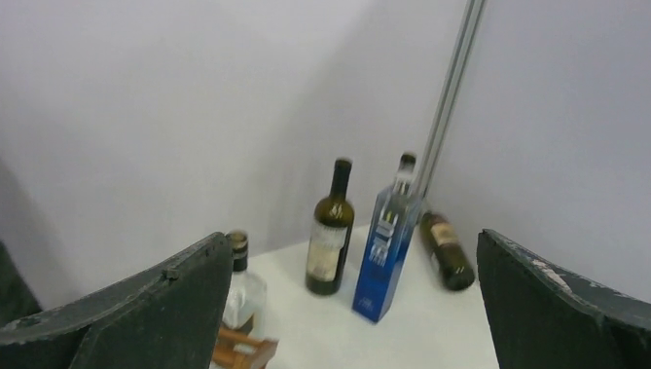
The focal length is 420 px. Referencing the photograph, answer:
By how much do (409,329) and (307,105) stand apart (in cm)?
47.0

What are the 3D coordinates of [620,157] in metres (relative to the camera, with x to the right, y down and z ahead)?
(0.502, -0.047, 0.673)

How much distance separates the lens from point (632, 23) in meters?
0.62

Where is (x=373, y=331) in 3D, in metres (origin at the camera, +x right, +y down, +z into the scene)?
(0.090, 0.275, 0.778)

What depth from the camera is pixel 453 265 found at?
863mm

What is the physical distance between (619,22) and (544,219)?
0.38 meters

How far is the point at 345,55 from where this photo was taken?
2.600 feet

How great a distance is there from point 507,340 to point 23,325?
0.369 feet

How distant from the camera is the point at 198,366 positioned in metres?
0.12

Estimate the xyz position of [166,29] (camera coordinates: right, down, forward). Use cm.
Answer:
(-22.6, -22.2, 62.2)

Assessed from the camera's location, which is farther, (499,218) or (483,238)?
(499,218)

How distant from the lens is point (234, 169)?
2.632 feet

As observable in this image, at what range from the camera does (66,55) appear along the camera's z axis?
58.0 cm

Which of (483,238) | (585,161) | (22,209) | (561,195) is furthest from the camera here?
(561,195)

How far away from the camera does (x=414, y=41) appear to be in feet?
2.79

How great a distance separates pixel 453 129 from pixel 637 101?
0.40m

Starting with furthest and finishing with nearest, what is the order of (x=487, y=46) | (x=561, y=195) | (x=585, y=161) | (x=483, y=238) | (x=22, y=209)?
(x=487, y=46)
(x=561, y=195)
(x=585, y=161)
(x=22, y=209)
(x=483, y=238)

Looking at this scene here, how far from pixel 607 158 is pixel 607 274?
0.21 meters

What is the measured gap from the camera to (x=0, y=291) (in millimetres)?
495

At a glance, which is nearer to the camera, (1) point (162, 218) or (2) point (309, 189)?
(1) point (162, 218)

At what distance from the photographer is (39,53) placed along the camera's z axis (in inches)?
22.19

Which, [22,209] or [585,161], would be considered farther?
[585,161]

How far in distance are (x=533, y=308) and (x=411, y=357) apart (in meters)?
0.71
